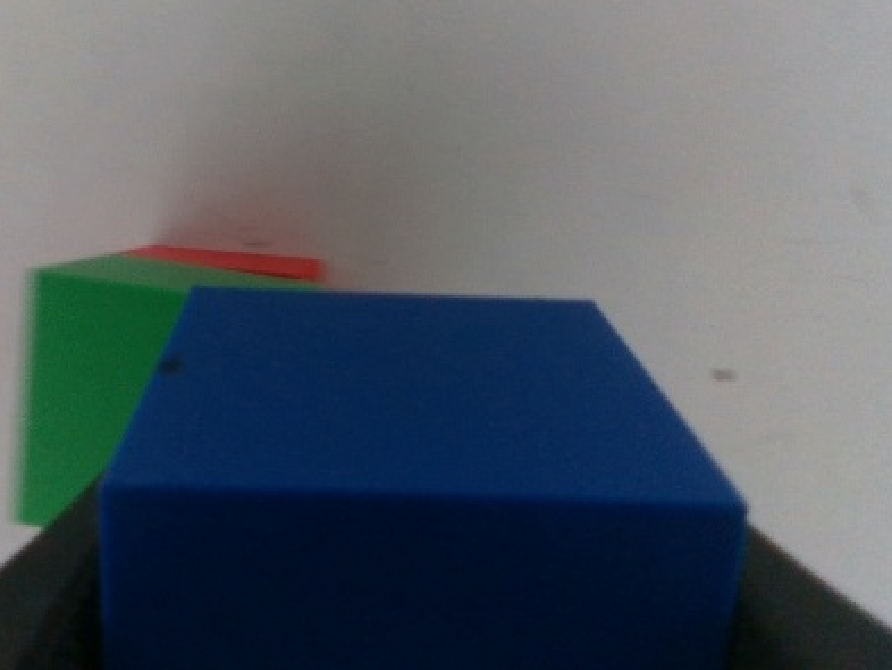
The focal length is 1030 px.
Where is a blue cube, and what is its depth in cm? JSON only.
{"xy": [418, 489], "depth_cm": 8.8}
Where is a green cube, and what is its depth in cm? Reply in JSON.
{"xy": [107, 303], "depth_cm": 17.4}
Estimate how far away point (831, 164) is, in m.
0.280
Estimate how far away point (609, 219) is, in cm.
28.8
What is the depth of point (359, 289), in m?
0.292
